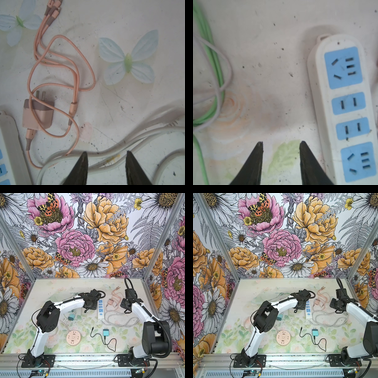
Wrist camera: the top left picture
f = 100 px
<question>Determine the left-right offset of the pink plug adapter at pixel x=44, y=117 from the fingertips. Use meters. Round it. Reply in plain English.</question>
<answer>Measured left/right from the fingertips, the pink plug adapter at pixel x=44, y=117 sits 0.10 meters to the left.</answer>
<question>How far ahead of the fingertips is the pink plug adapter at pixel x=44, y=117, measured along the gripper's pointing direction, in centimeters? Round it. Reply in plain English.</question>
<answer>The axial distance from the jaws to the pink plug adapter at pixel x=44, y=117 is 8 centimeters.</answer>
